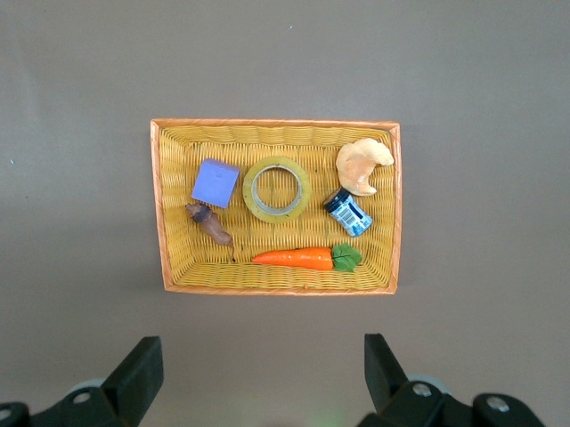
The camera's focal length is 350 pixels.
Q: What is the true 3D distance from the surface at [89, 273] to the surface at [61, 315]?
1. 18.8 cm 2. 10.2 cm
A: 2. 10.2 cm
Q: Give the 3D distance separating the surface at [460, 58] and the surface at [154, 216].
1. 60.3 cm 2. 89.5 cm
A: 1. 60.3 cm
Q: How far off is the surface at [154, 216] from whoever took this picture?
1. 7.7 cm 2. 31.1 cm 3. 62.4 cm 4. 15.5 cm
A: 3. 62.4 cm
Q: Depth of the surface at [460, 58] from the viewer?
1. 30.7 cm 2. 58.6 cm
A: 2. 58.6 cm
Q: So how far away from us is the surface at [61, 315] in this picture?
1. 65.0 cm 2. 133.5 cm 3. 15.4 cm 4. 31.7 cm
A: 1. 65.0 cm
